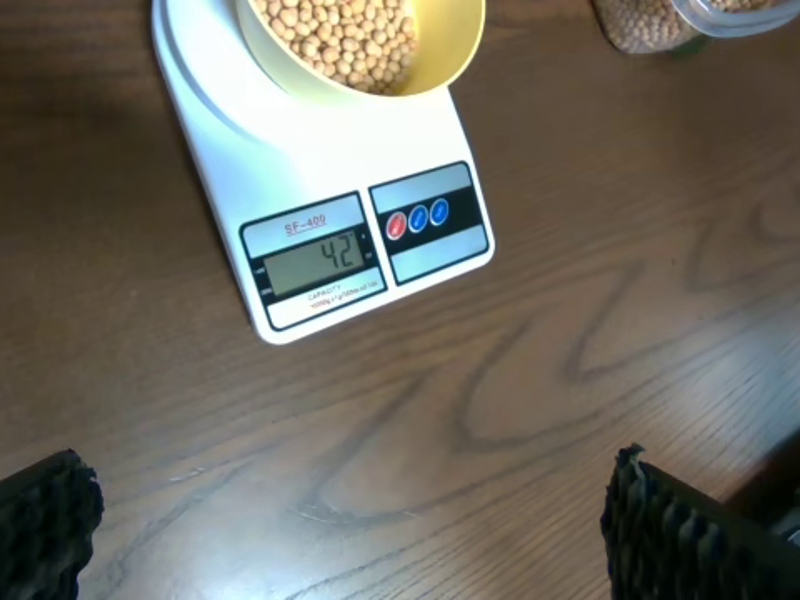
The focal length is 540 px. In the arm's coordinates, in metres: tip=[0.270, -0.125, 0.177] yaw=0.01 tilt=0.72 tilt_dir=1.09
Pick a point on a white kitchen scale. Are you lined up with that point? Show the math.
White kitchen scale: at (342, 184)
Spot straight below the gripper: (208, 424)
Gap right in the image ~ 0.057 m
Gap up in the image ~ 0.123 m
Image right, in the arm's axes = (cos(yaw), sin(yaw)) = (cos(0.01), sin(0.01)) = (1.000, 0.010)
Image up, in the arm's axes = (-sin(yaw), cos(yaw)) = (-0.010, 1.000)
Move = gap right * image right + gap up * image up = 0.057 * (1.000, 0.010) + 0.123 * (-0.010, 1.000) = (0.056, 0.124) m
New position = tip + move = (0.270, -0.125) + (0.056, 0.124) = (0.326, -0.001) m
Length of the move = sqrt(0.056**2 + 0.124**2) = 0.136 m
Lined up (within 0.02 m)? 0.136 >= 0.02, so no
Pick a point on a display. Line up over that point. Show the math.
Display: at (327, 257)
Spot straight below the gripper: (208, 424)
Gap right in the image ~ 0.052 m
Gap up in the image ~ 0.084 m
Image right, in the arm's axes = (cos(yaw), sin(yaw)) = (cos(0.01), sin(0.01)) = (1.000, 0.010)
Image up, in the arm's axes = (-sin(yaw), cos(yaw)) = (-0.010, 1.000)
Move = gap right * image right + gap up * image up = 0.052 * (1.000, 0.010) + 0.084 * (-0.010, 1.000) = (0.051, 0.085) m
New position = tip + move = (0.270, -0.125) + (0.051, 0.085) = (0.321, -0.040) m
Length of the move = sqrt(0.051**2 + 0.085**2) = 0.099 m
Lined up before the move (within 0.02 m)? 0.099 >= 0.02, so no
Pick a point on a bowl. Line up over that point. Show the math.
Bowl: at (445, 57)
Spot straight below the gripper: (208, 424)
Gap right in the image ~ 0.091 m
Gap up in the image ~ 0.176 m
Image right, in the arm's axes = (cos(yaw), sin(yaw)) = (cos(0.01), sin(0.01)) = (1.000, 0.010)
Image up, in the arm's axes = (-sin(yaw), cos(yaw)) = (-0.010, 1.000)
Move = gap right * image right + gap up * image up = 0.091 * (1.000, 0.010) + 0.176 * (-0.010, 1.000) = (0.089, 0.177) m
New position = tip + move = (0.270, -0.125) + (0.089, 0.177) = (0.359, 0.052) m
Length of the move = sqrt(0.089**2 + 0.177**2) = 0.198 m
Lined up before the move (within 0.02 m)? 0.198 >= 0.02, so no
